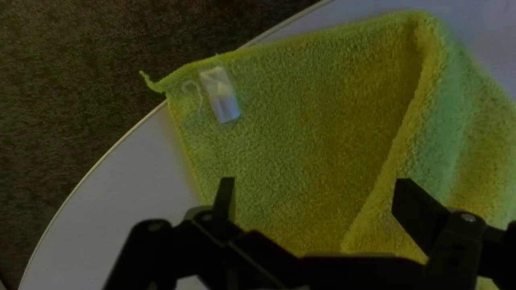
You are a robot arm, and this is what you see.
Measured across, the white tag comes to 0.019 meters.
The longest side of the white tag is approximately 0.038 meters.
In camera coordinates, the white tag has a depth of 0.208 meters.
